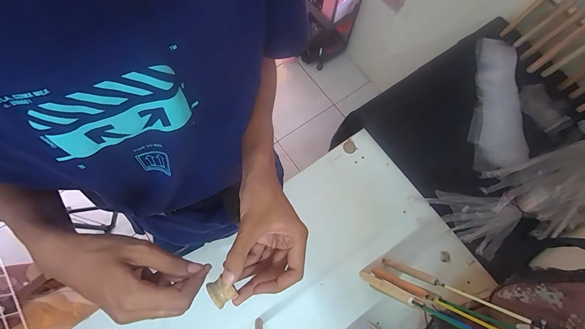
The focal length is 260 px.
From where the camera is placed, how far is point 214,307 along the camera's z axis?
1.930 ft

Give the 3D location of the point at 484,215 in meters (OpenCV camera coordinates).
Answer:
(0.462, 0.122, 0.637)

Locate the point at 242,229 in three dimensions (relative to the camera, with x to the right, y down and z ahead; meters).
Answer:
(-0.052, 0.068, 0.276)

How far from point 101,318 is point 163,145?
52.7cm

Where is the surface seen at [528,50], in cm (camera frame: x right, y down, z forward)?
(71.5, -34.4, 80.3)

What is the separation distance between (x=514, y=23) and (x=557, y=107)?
0.961 ft

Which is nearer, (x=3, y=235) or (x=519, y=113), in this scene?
(x=519, y=113)

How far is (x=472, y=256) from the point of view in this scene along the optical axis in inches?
24.55

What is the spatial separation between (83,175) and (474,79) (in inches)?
35.57

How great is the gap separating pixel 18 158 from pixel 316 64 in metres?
1.465

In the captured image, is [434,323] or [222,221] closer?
[222,221]

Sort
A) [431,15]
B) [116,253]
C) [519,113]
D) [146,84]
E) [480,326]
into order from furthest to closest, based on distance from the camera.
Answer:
[431,15]
[519,113]
[480,326]
[116,253]
[146,84]

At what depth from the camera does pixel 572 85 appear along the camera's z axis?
2.571 ft

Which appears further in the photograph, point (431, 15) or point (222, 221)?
point (431, 15)

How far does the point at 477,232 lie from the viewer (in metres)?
0.626

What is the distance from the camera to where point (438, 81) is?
29.41 inches

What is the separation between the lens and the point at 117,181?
0.312 meters

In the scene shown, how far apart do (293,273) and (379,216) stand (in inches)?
17.70

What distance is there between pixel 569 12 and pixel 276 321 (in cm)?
105.3

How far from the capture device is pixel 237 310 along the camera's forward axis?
58.9cm

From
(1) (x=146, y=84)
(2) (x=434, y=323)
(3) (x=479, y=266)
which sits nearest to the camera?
(1) (x=146, y=84)

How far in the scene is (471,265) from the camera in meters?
0.622

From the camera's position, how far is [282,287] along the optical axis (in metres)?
0.269
